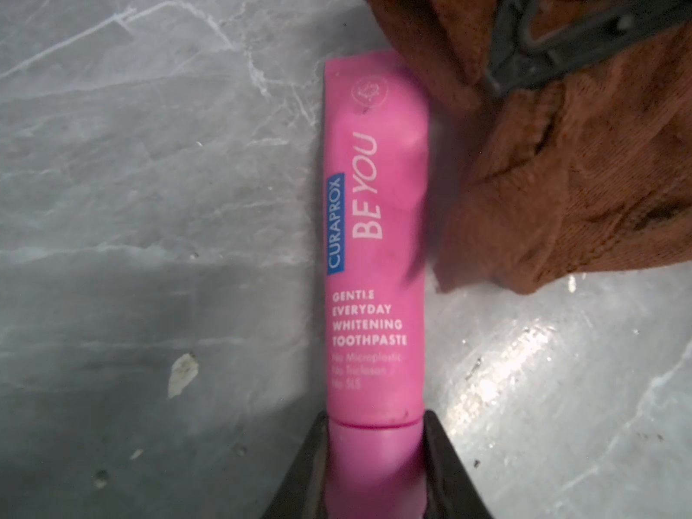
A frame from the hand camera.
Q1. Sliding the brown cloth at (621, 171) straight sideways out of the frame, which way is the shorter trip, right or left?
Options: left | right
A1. right

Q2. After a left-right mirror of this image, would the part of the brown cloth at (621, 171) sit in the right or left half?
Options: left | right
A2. left

